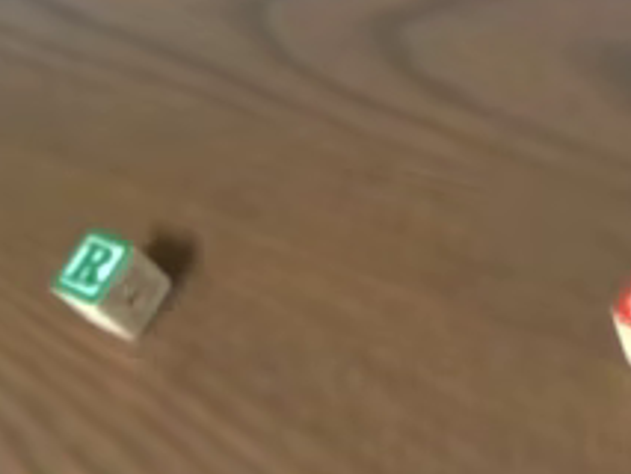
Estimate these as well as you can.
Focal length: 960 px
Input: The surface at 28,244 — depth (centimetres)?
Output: 46.0 cm
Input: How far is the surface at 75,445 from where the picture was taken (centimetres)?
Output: 38.0 cm
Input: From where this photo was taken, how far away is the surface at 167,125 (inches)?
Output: 18.2 in
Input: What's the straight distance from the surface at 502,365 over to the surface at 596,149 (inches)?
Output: 3.6 in
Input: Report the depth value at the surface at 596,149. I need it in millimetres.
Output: 355 mm
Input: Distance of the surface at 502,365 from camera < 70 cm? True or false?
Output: true
